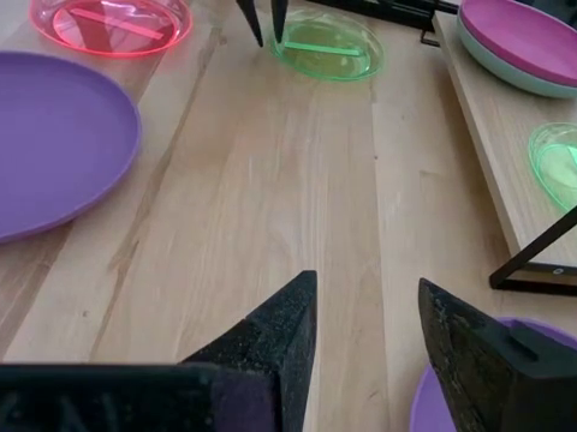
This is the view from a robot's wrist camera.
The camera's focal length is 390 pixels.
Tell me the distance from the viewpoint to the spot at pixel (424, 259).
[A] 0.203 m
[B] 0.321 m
B
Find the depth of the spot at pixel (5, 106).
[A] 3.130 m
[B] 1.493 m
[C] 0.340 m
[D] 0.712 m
C
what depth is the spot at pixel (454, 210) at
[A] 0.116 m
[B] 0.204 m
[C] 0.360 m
C
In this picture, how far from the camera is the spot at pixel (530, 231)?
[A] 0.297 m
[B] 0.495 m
A
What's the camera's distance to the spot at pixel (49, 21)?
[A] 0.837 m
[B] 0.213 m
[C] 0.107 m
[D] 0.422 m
D
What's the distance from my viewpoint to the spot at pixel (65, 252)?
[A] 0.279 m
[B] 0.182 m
A
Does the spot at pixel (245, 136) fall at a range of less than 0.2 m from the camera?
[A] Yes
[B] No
B
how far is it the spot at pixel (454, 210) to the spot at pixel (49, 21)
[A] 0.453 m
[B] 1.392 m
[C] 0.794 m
A
